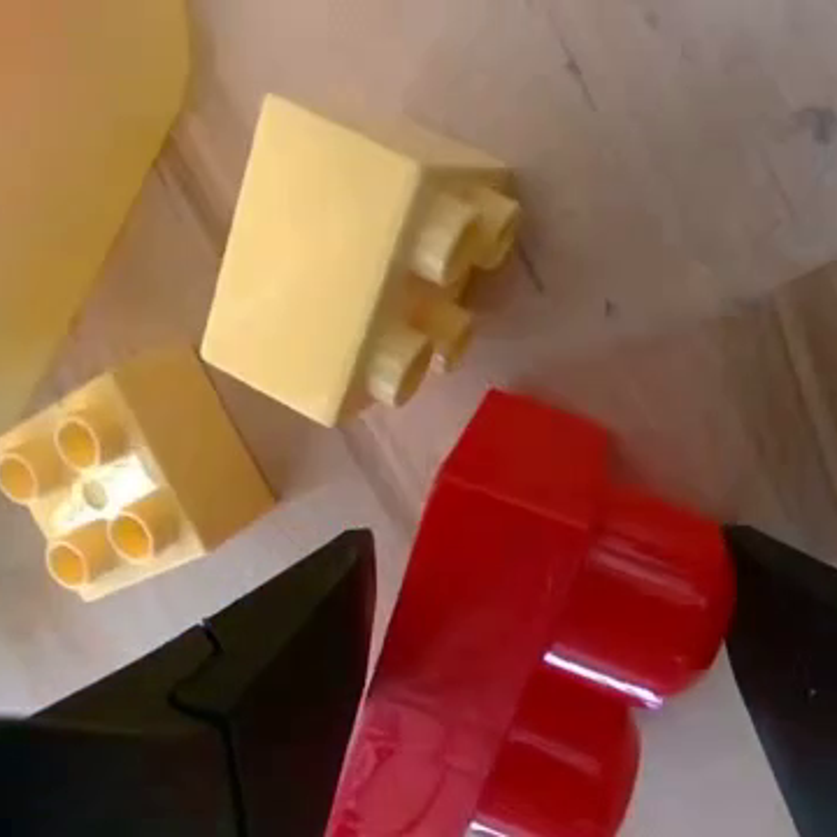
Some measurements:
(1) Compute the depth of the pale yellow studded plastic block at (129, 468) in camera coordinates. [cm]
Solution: The depth is 11.5 cm.
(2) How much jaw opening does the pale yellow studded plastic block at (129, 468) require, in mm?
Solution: Around 35 mm across.
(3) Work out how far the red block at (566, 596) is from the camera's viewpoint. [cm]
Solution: The red block at (566, 596) sits about 8.8 cm away.
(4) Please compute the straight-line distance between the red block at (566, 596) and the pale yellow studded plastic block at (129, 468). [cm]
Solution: Looks like 7.1 cm.
